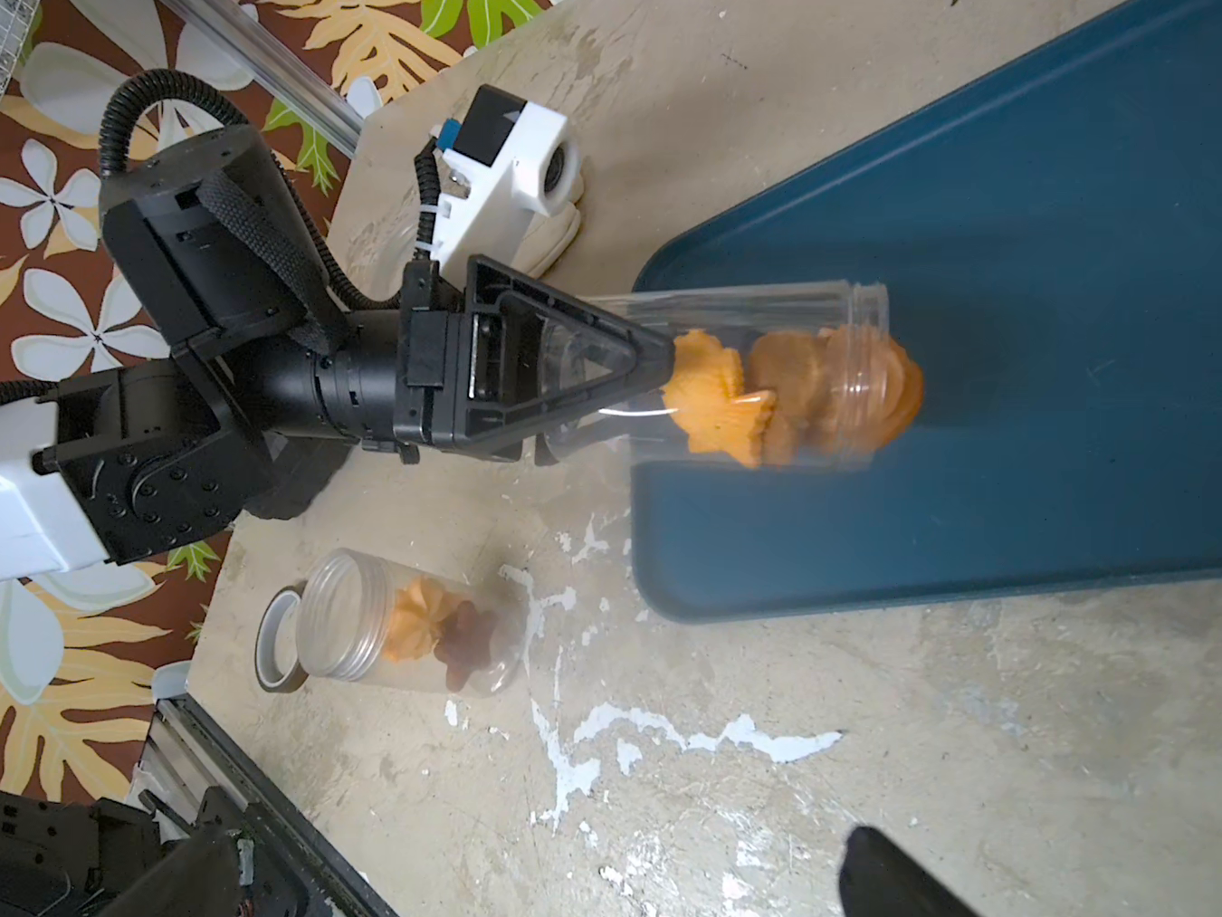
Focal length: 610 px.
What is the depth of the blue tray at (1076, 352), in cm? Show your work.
True size: about 22.0 cm
Edges: (1001, 68), (1046, 591)
Apparent size = sqrt((1046 - 1001)^2 + (591 - 68)^2) = 525 px
Depth = focal length * true size / apparent size = 610 * 22.0 / 525 = 25.6 cm
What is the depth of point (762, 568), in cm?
29.8
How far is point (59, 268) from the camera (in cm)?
62.6
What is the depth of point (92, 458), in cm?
24.0
